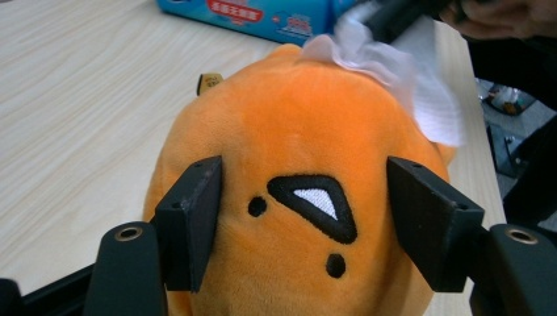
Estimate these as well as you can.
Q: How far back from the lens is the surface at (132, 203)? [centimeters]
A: 17.1
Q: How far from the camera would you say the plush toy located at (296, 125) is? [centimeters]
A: 8.9
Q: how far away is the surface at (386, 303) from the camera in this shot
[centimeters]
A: 8.4
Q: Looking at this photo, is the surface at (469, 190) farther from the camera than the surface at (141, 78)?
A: No
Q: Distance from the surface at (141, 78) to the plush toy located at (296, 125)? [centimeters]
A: 20.7
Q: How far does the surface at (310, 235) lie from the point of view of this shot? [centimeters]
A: 8.4
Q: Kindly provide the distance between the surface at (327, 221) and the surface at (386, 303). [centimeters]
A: 3.0
